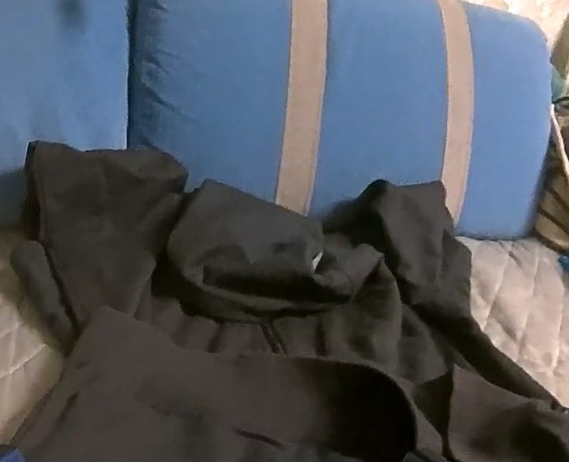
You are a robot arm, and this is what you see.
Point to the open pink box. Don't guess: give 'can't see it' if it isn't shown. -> can't see it
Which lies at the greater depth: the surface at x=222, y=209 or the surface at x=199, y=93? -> Farther: the surface at x=199, y=93
